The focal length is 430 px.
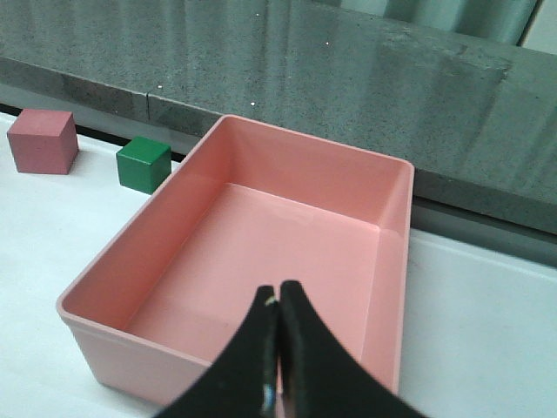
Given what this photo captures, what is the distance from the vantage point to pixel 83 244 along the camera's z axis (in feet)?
1.561

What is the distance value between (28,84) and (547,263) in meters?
0.732

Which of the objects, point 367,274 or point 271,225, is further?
point 271,225

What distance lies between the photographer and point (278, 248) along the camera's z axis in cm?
49.9

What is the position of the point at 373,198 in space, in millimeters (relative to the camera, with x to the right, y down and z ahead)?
(123, 0, 537)

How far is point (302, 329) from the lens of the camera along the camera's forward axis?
0.285ft

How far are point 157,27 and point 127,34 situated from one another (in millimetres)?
66

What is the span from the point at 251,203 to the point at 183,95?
0.169 m

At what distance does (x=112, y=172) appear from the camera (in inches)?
22.73

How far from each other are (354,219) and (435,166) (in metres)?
0.118

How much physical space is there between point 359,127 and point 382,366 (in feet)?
1.082

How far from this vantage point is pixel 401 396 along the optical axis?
0.387 metres

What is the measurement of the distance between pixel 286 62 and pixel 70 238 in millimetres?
436

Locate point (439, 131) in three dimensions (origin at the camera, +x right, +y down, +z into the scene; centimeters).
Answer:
(22.7, -9.4, 59.6)

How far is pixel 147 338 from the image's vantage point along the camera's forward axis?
0.389 meters

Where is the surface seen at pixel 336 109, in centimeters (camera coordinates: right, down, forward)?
(8.5, -12.6, 60.5)

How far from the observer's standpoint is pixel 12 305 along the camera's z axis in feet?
1.336

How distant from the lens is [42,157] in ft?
1.771

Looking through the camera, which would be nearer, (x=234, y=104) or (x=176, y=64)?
(x=234, y=104)

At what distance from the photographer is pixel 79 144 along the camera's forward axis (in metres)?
0.615

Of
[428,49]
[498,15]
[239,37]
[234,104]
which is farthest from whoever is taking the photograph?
[498,15]

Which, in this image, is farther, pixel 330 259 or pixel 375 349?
pixel 330 259

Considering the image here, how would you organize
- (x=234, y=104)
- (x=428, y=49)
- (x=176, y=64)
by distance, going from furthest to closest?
(x=428, y=49) > (x=176, y=64) > (x=234, y=104)
